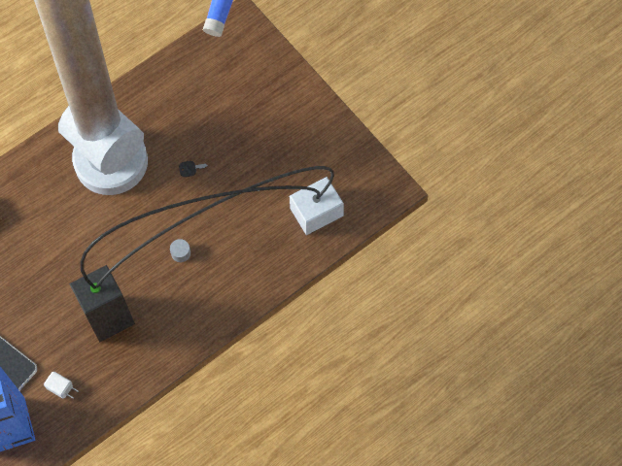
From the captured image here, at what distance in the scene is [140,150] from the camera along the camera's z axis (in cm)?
219.0

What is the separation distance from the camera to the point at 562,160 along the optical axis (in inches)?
125.64

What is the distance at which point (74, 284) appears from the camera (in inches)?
78.12

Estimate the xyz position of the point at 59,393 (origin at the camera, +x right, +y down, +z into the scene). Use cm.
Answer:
(-39.1, 25.1, 204.1)

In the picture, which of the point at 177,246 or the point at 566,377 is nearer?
the point at 177,246

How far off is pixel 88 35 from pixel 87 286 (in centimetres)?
39.4

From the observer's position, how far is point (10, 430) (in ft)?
6.406

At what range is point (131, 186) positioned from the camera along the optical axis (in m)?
2.193

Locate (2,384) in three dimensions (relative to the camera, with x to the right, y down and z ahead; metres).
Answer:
(-0.441, 0.217, 1.873)

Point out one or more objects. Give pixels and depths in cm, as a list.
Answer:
- key [190,168]: 221.2 cm

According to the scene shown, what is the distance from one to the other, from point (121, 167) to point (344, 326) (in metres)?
1.025

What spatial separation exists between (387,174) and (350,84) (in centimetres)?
110.8

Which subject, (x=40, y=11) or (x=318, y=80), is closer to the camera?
(x=40, y=11)

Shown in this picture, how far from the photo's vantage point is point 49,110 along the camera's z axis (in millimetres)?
3262

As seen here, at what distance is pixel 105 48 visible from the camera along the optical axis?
131.09 inches

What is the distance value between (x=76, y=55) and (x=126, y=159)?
325mm

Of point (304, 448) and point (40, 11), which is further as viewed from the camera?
point (304, 448)

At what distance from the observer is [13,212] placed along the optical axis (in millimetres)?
2187
